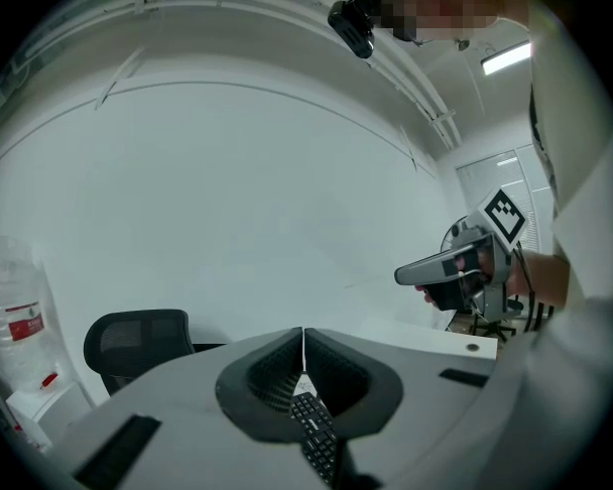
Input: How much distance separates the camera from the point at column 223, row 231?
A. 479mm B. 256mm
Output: A
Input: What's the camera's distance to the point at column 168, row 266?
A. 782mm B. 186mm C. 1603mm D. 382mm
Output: D
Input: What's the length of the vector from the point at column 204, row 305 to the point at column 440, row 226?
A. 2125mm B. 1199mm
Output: A
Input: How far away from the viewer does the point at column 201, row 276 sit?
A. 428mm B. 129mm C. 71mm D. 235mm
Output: A
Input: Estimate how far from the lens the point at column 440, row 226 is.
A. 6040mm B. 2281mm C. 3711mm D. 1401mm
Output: D
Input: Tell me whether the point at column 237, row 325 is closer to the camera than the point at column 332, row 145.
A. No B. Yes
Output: B
